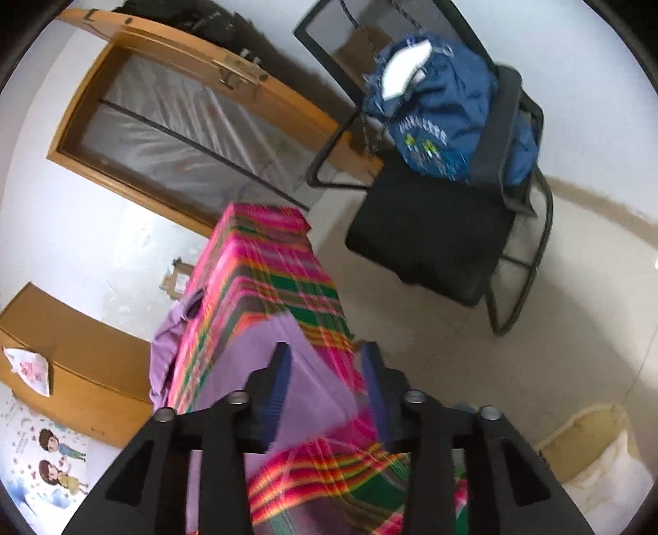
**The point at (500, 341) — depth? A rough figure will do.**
around 24 inches

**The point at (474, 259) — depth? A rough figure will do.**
around 15 inches

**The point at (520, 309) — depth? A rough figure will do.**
around 23 inches

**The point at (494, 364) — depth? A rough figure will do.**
around 24 inches

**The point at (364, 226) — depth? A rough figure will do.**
around 25 inches

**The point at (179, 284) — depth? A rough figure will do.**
around 53 inches

